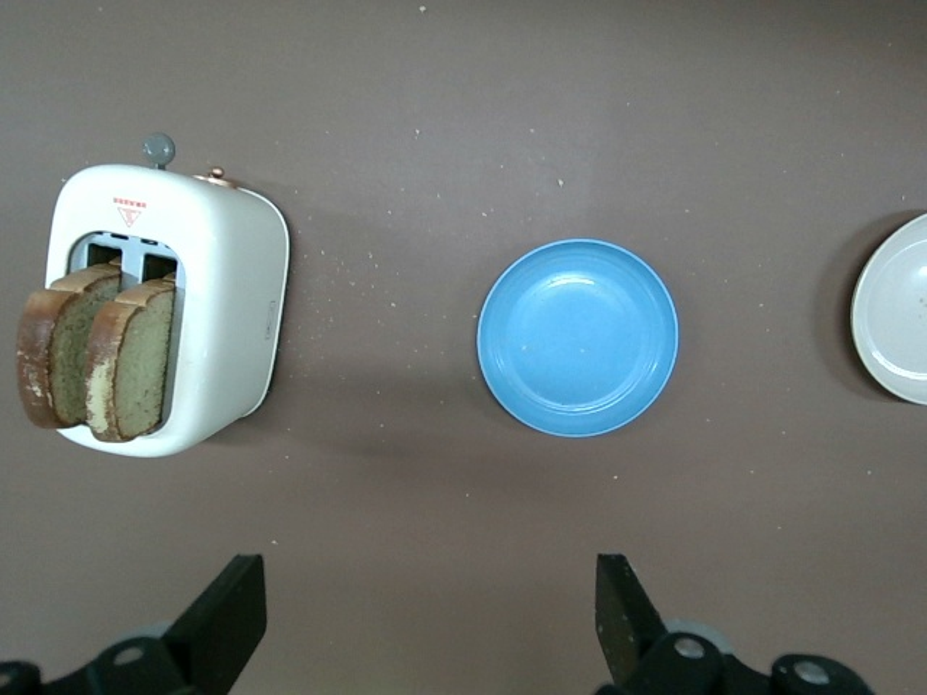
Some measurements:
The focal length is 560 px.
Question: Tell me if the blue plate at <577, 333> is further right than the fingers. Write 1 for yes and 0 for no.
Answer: 1

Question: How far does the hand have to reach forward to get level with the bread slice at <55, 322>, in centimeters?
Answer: 19.3 cm

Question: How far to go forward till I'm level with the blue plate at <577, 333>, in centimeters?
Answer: 41.4 cm

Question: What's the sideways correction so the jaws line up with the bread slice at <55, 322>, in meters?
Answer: left: 0.251 m

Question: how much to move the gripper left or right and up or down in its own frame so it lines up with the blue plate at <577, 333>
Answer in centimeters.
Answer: right: 12.1 cm, then up: 4.7 cm

